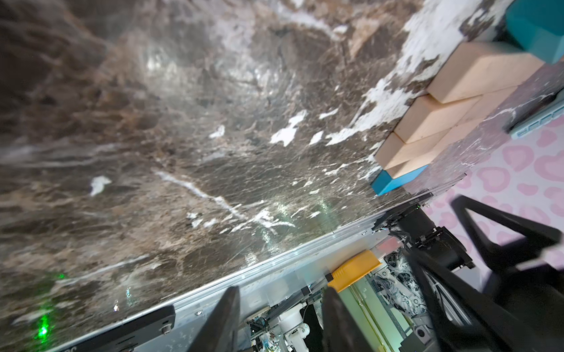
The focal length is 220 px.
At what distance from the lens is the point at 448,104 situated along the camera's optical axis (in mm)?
149

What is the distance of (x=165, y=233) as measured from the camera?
0.13 metres

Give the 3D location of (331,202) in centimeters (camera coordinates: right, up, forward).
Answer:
(5.1, -2.5, 23.4)

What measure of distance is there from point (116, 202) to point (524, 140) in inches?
33.08

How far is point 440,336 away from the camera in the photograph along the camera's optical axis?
17.2 centimetres

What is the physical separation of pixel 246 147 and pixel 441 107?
0.13 meters

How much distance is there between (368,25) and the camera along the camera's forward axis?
3.39 inches

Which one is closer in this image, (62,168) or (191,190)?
(62,168)

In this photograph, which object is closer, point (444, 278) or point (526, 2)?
point (526, 2)

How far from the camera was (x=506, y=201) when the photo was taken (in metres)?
0.62

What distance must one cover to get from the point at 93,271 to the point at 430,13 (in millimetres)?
206

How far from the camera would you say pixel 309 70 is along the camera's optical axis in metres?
0.09

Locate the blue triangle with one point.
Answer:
(558, 13)

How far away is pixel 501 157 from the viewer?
2.022 feet

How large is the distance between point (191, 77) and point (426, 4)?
0.326ft

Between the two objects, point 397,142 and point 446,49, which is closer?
point 446,49

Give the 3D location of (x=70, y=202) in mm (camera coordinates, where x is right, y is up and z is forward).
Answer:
(-78, -9, 83)

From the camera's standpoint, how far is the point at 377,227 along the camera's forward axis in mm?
497
